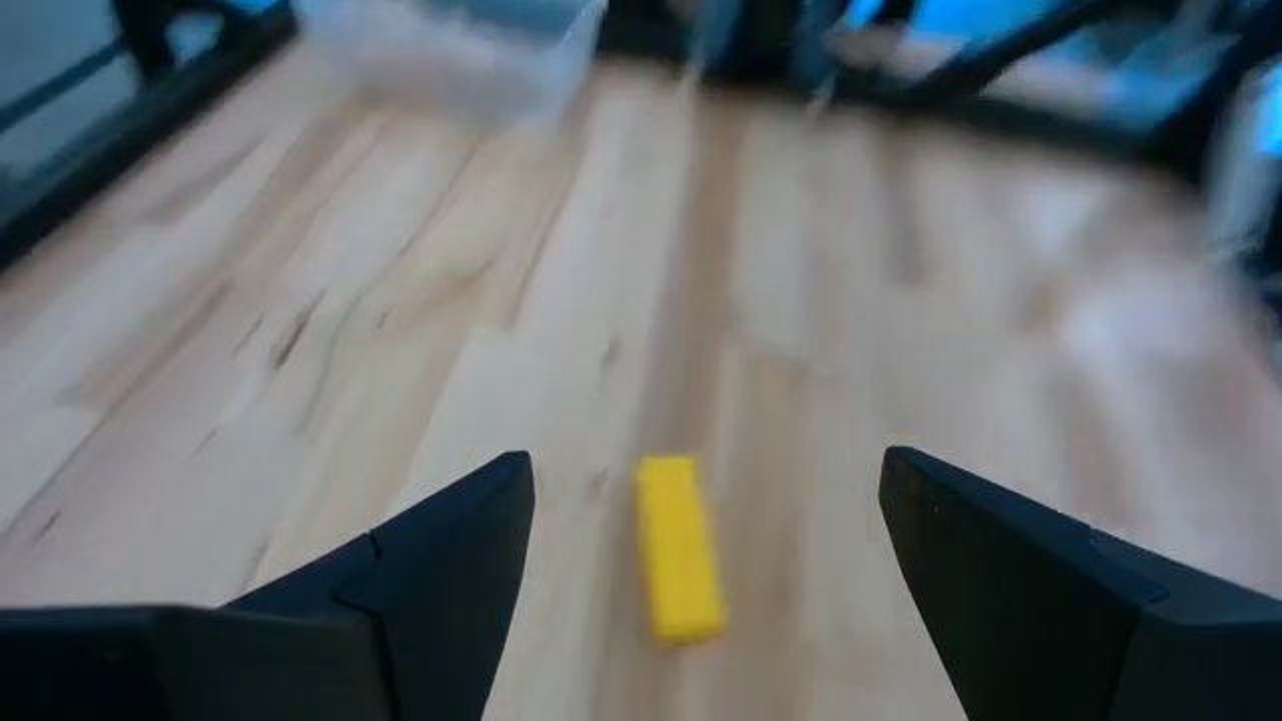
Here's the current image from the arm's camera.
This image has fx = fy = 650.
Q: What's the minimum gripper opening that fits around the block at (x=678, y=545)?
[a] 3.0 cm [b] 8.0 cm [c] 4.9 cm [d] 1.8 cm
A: a
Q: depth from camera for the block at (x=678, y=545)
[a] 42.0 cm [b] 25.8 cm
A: b
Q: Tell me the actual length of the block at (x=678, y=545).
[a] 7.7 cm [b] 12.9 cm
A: a
